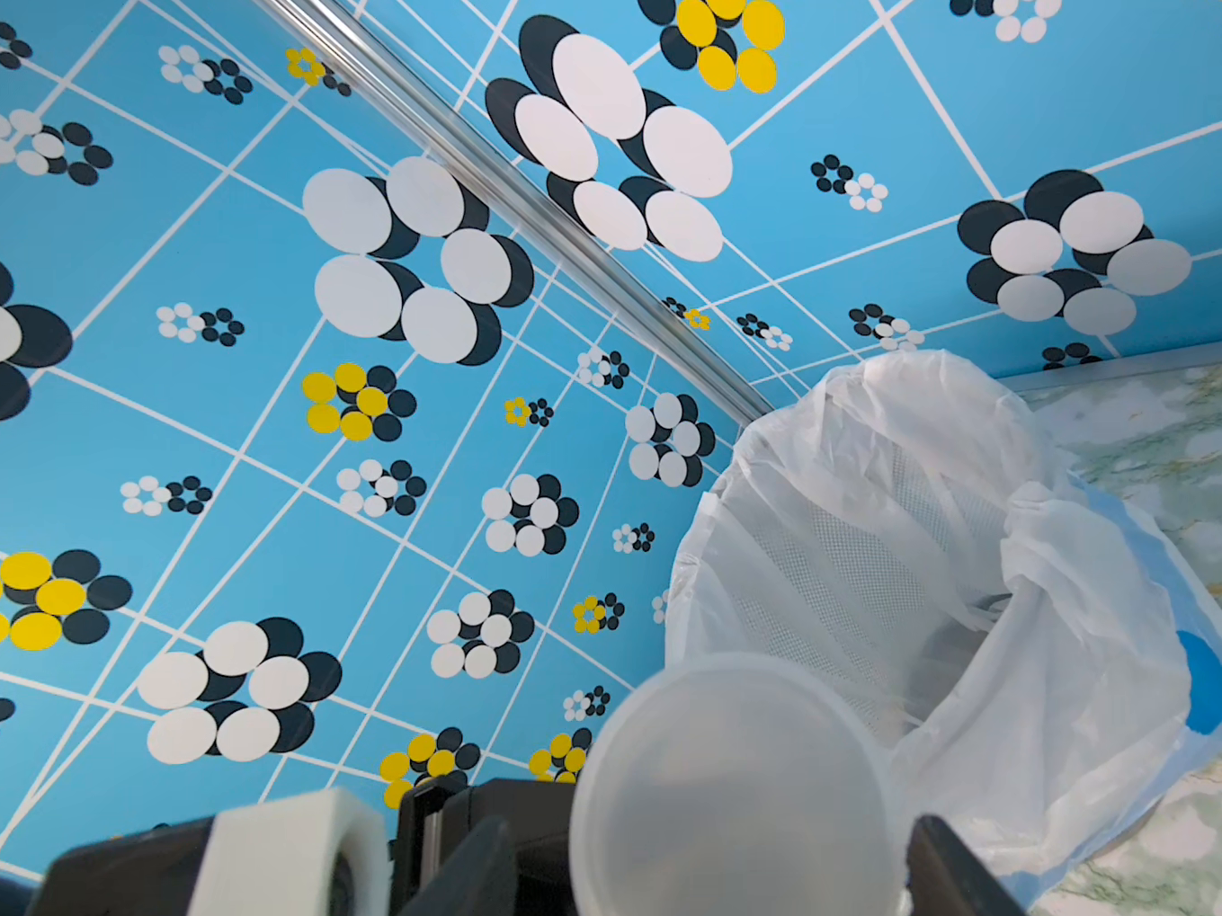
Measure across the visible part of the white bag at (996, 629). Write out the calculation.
Real size ≈ 26.2 cm
Edge pixels: (733, 457), (1172, 745)
Size in pixels = √((1172 − 733)² + (745 − 457)²) = 525 px
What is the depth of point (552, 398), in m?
0.737
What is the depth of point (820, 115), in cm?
48.1
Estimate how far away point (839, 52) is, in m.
0.436
